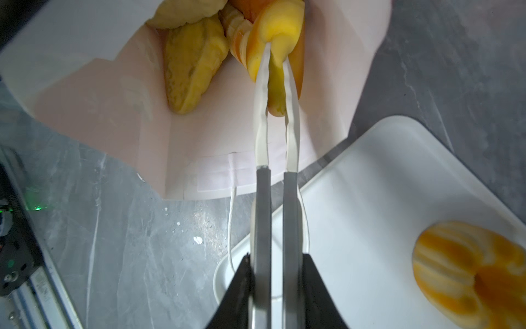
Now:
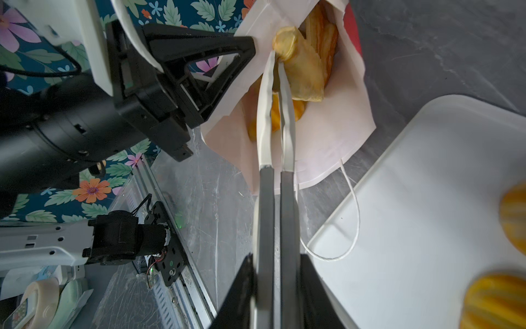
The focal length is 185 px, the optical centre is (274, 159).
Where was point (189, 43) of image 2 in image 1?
moved
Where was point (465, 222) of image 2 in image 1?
[383, 255]
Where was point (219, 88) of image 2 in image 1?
out of view
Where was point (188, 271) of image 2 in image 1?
[43, 274]
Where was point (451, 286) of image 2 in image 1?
[356, 316]
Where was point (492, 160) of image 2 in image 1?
[421, 197]
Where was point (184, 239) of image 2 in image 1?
[40, 227]
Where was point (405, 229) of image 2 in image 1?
[329, 254]
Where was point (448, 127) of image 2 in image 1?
[393, 152]
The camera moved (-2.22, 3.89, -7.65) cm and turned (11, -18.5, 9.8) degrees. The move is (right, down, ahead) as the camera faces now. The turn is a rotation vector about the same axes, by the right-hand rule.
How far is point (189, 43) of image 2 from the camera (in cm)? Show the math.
In image 1: it moved, so can't triangulate
Estimated depth ~ 13.7 cm
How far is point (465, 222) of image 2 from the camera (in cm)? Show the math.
In image 1: (383, 255)
Lens distortion: small
Without the rotation = (383, 255) rotated by (-11, 18.5, -9.8) degrees = (547, 316)
Shift in y = 316 - 222 = 94 px
Pixels from centre = 316 - 159 = 157 px
Depth = (focal length * move down - pixels from centre * move ahead) / shift = (185 * 3.89 - 157 * (-7.65)) / 94 = (719.65 - (-1201.05)) / 94 = 1920.7 / 94 = 20.4 cm
